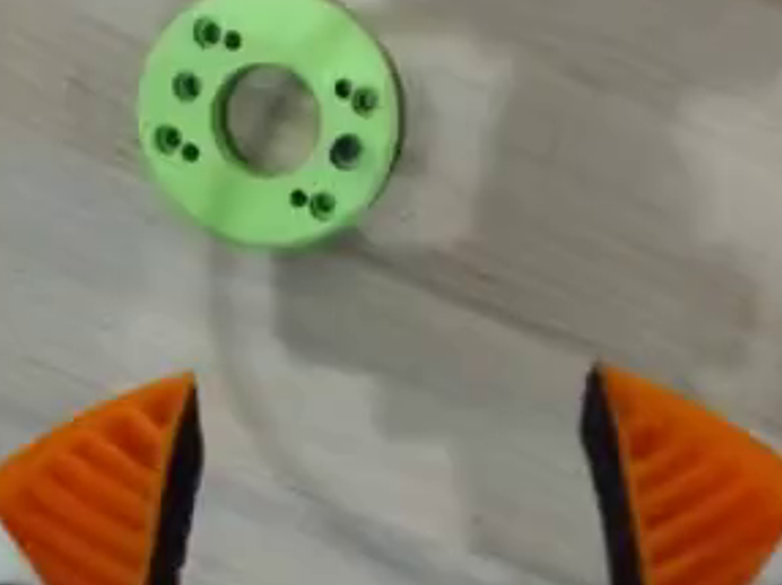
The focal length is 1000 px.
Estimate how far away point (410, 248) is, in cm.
36.7
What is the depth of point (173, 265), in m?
0.37
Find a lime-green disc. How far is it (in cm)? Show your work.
Location: (257, 25)
Opposite edges: (140, 115), (399, 115)
Size in the image = 399 - 140 = 259 px
Actual size: about 8.8 cm
Depth = focal length * actual size / size in the image = 1000 * 8.8 / 259 = 34.0 cm
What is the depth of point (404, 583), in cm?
40.5
